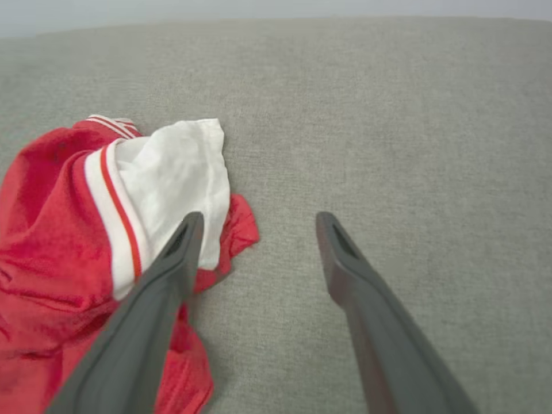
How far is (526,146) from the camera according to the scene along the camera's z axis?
0.745 feet

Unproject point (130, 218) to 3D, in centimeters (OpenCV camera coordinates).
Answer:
(-7.6, 0.6, 14.1)

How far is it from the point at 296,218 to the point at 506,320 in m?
0.14

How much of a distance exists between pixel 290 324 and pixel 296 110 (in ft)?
0.57

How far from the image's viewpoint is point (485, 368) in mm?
163

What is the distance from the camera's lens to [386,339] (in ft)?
0.22

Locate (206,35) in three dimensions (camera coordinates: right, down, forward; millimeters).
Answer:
(-82, -206, 325)

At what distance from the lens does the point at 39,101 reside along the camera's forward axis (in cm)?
27.9

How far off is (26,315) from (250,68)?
0.27 meters

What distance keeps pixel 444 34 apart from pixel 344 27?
0.10m

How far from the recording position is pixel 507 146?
0.745 feet

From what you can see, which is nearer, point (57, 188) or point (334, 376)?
point (57, 188)

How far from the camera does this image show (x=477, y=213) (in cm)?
20.1

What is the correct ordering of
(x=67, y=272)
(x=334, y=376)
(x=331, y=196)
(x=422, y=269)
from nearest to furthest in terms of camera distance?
1. (x=67, y=272)
2. (x=334, y=376)
3. (x=422, y=269)
4. (x=331, y=196)

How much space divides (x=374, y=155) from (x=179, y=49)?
25.0 centimetres

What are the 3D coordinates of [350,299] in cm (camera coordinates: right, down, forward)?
(2.1, 2.6, 8.0)

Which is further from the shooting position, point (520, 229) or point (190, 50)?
point (190, 50)

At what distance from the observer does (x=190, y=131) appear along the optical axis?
7.83 inches

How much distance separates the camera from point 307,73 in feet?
0.90

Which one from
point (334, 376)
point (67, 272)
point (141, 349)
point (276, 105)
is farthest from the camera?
point (276, 105)

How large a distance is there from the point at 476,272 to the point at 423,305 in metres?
0.04

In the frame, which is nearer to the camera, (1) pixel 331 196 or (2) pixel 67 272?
(2) pixel 67 272

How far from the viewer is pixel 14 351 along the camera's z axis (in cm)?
11.2
